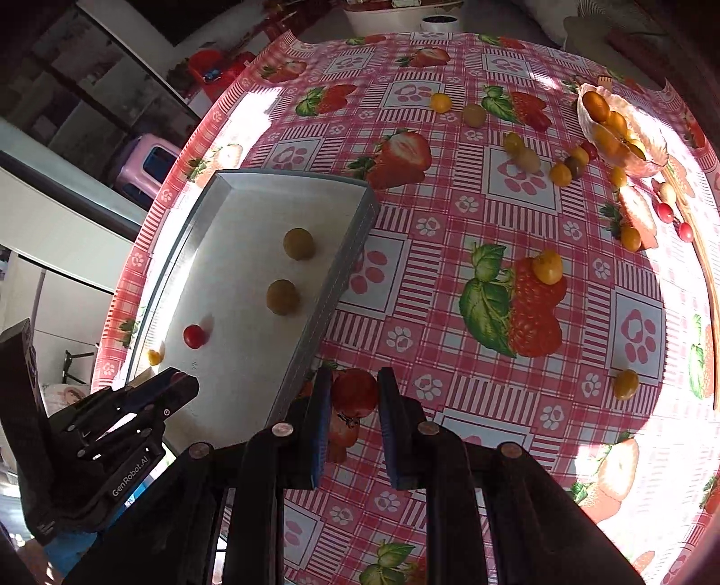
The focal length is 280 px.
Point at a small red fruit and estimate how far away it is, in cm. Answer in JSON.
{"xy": [193, 336], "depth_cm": 23.4}
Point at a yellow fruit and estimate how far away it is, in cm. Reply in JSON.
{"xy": [546, 265], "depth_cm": 15.6}
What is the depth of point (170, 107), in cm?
122.2
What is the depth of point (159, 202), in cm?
27.8
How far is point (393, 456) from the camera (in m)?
0.070
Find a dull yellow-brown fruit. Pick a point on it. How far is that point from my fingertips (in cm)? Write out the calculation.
Where the fingertips would meet: pixel (355, 383), depth ≈ 12.9 cm
Dull yellow-brown fruit: pixel (283, 297), depth ≈ 20.7 cm
Forward = object depth − fingertip depth = 20.7 − 12.9 = 7.8 cm
Right of the fingertips ≈ -5.4 cm
Down from the fingertips ≈ -4.4 cm
Total distance = √(forward² + right² + down²) = √(7.8² + (-5.4)² + (-4.4)²) = 10.5 cm
